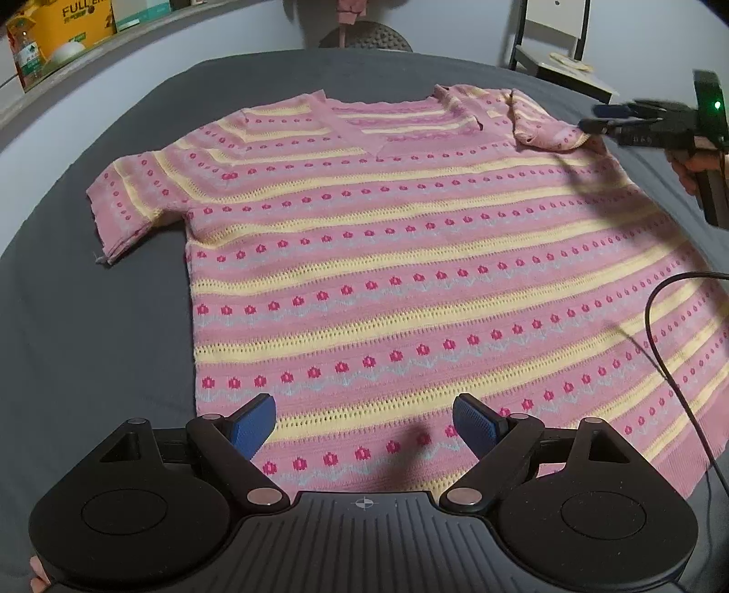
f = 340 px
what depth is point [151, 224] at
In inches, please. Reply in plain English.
Point [151, 224] is at a depth of 9.2 inches.
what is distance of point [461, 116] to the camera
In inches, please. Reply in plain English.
From the viewpoint of this photo, point [461, 116] is 13.3 inches away.
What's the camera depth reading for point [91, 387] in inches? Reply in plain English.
By my estimate, point [91, 387] is 6.6 inches from the camera.
